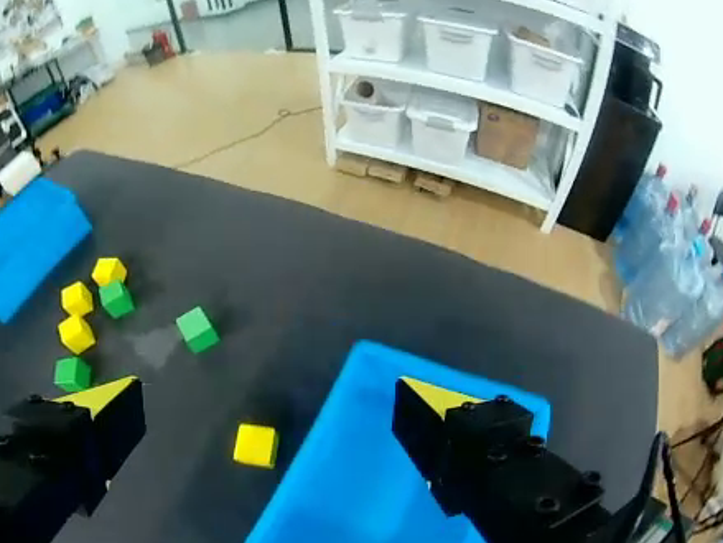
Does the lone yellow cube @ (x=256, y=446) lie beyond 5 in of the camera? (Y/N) Y.
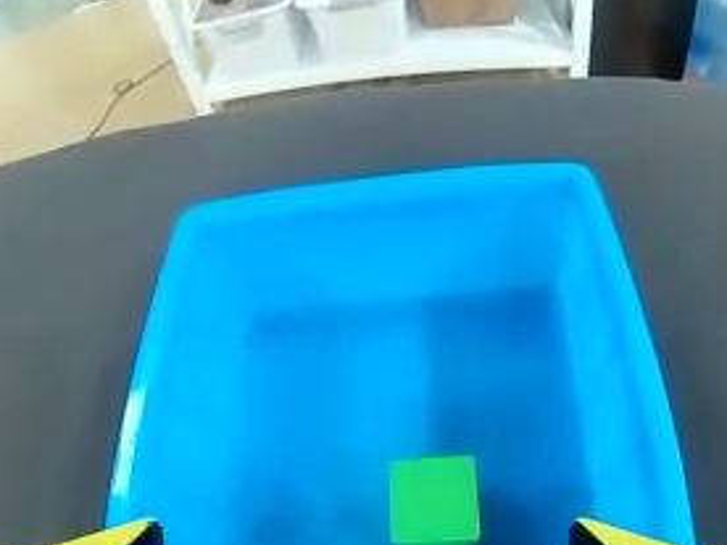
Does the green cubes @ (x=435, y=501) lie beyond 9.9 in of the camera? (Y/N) N.
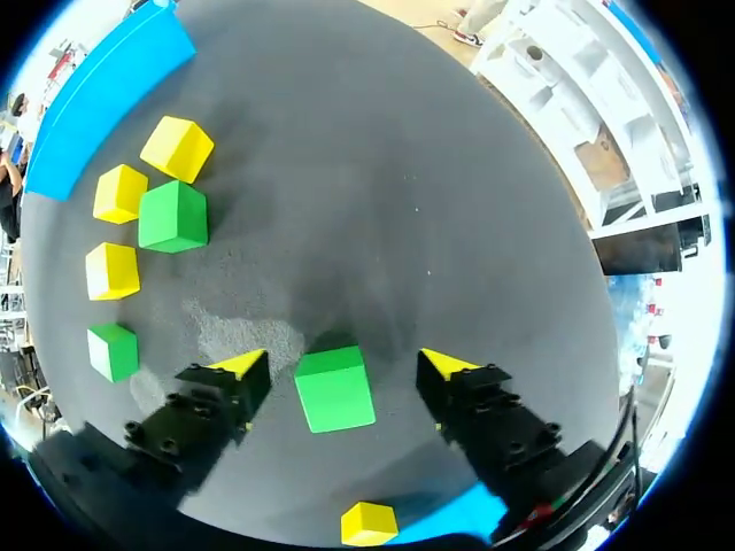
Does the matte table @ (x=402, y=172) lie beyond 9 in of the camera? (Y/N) N.
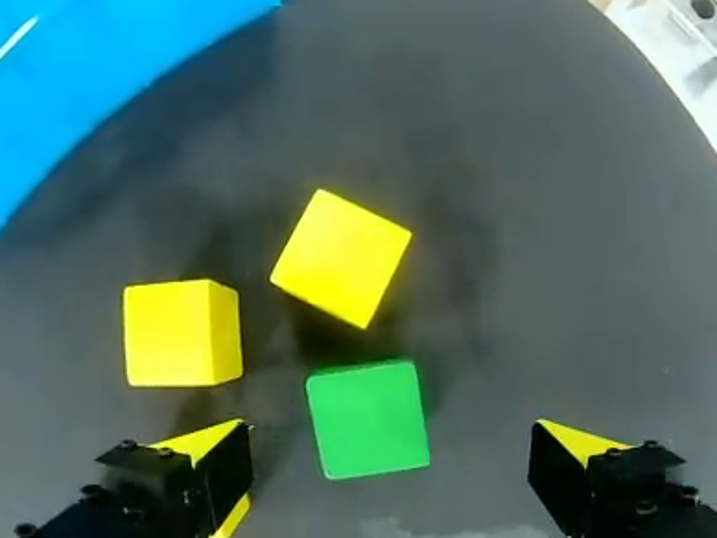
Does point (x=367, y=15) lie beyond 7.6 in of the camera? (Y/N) N.
